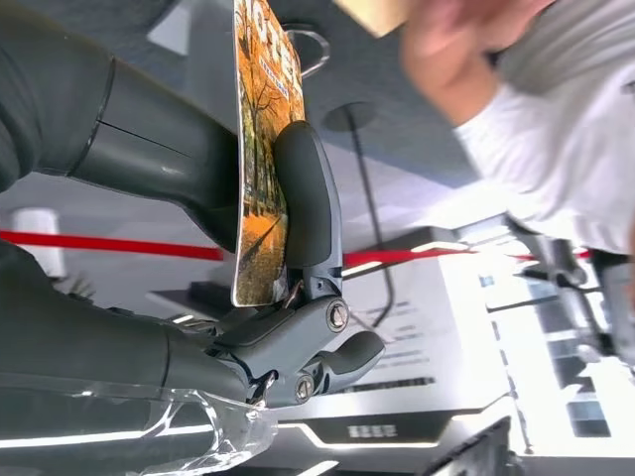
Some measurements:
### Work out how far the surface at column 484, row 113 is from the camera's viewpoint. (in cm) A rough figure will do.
69 cm

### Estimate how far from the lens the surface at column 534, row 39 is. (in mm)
748 mm

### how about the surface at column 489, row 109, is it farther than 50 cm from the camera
yes

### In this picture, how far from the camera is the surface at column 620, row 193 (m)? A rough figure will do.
0.72 m

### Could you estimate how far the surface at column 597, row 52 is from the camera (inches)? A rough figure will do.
27 in

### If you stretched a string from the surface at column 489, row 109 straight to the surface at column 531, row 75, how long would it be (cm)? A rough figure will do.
14 cm

